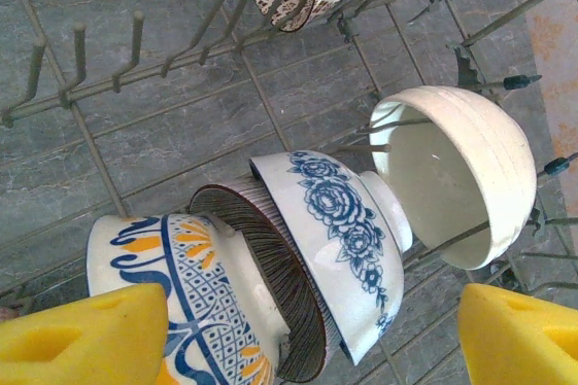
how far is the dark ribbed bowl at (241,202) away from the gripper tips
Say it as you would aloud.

ten centimetres

